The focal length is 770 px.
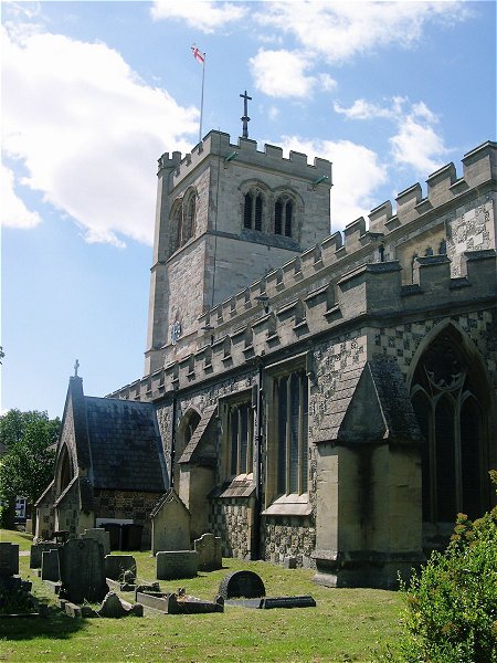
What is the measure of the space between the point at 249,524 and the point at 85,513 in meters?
6.47

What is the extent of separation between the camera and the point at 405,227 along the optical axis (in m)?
21.2

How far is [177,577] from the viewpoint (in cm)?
1529

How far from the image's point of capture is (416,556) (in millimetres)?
13508

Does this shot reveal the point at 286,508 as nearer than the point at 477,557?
No

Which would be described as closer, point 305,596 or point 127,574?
point 305,596

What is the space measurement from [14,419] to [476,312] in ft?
163

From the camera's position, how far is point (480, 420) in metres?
15.8

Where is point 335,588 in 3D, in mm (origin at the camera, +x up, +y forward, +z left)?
(-4423, 13281, -1493)

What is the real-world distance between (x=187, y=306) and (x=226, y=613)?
91.8ft

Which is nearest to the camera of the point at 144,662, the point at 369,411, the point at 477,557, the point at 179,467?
the point at 477,557

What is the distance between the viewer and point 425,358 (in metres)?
15.4

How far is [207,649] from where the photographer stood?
816 centimetres

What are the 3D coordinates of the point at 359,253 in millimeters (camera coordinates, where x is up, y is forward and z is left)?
(2321, 22984, -3309)

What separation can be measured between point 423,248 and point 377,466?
8.68 meters

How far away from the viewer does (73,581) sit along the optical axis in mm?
12383

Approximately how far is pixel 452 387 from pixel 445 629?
1050cm

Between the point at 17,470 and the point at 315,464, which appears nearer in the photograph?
the point at 315,464

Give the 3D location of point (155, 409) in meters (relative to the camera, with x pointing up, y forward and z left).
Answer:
(-2.82, 27.97, 3.39)

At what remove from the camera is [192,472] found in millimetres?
21578

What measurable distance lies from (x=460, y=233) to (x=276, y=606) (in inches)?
447

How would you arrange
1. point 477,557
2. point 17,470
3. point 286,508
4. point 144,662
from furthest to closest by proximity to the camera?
point 17,470 → point 286,508 → point 144,662 → point 477,557

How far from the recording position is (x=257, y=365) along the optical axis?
63.7 feet
